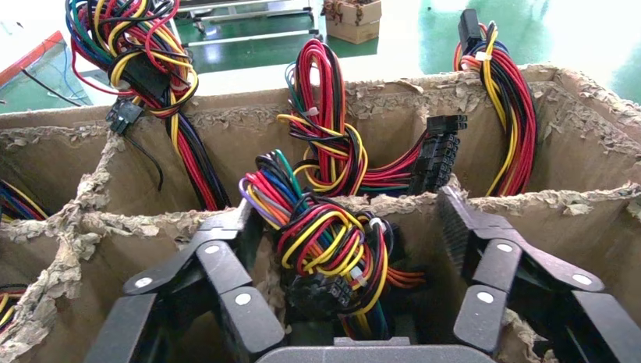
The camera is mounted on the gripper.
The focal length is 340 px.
In this picture, how far from the camera is the power supply at column 321, row 296? -> about 136 mm
Find which of the point at column 265, row 14 and the brown cardboard divider box at column 555, row 205 lies farther from the camera. -> the point at column 265, row 14
the point at column 314, row 65 further than 470 mm from cam -> no
100 mm — is the point at column 530, row 97 closer than that to the camera? -> no
